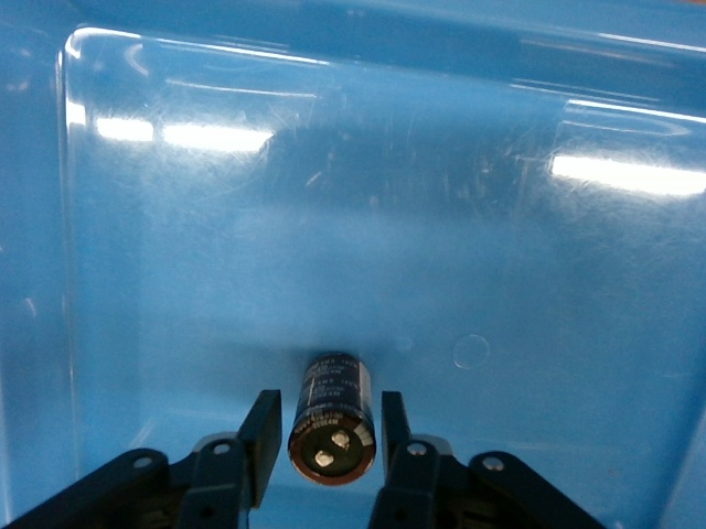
Find the blue tray. Give the pixel, then the depth in centimeters. <330, 198>, 16.9 centimetres
Camera distance of the spot at pixel <250, 87>? Measure in centimeters. 15.8
Locate the capacitor and estimate the distance from the camera (centimeters). <330, 429>, 14.2 centimetres
